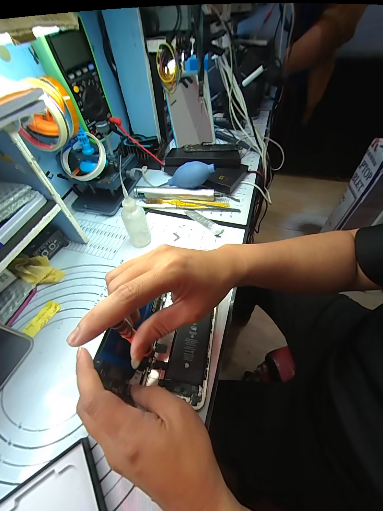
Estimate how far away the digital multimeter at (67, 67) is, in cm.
38.8
